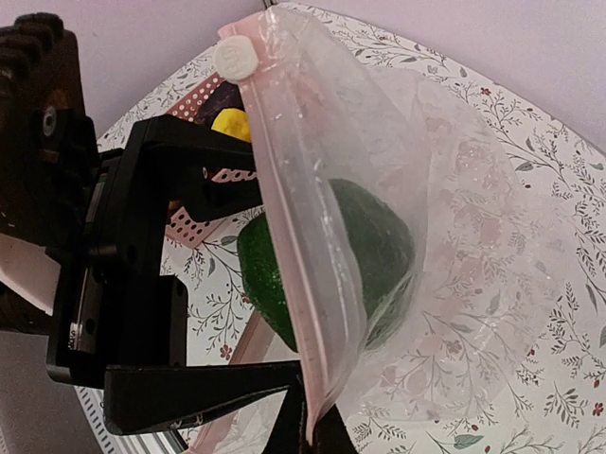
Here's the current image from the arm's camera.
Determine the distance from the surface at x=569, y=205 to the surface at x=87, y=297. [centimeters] 49.0 cm
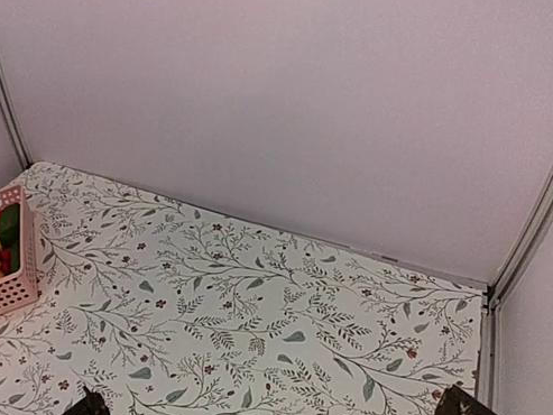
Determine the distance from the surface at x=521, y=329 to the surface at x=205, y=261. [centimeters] 52.8 cm
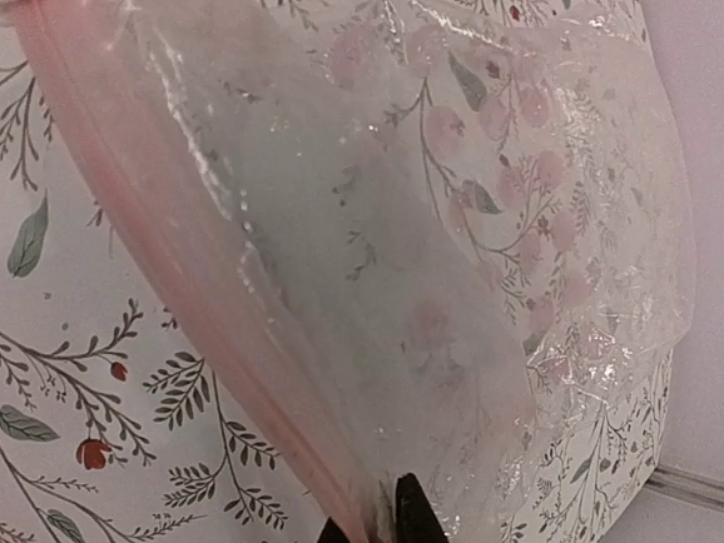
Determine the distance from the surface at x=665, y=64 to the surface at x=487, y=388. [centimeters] 44.3 cm
